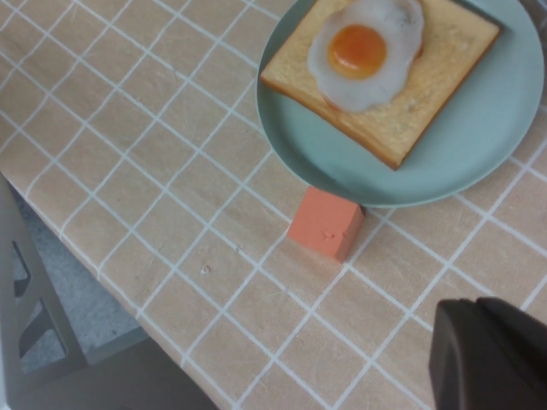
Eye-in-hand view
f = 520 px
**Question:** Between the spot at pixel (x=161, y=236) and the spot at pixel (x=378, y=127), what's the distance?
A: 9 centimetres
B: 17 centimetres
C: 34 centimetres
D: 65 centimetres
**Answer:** B

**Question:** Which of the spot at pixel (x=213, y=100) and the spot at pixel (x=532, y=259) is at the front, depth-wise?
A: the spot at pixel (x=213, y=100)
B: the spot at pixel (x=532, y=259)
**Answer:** B

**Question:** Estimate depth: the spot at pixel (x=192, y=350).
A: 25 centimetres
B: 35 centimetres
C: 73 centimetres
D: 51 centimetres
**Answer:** B

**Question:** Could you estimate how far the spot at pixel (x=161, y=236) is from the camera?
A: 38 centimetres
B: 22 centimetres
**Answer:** A

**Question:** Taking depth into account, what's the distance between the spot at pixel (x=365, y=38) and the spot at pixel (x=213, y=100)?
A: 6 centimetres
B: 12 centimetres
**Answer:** B

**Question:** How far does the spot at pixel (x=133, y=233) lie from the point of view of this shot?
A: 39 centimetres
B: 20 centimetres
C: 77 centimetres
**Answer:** A

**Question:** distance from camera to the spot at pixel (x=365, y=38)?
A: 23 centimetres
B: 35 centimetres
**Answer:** B

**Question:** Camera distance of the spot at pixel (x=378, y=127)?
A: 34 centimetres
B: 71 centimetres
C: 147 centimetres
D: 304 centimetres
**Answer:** A

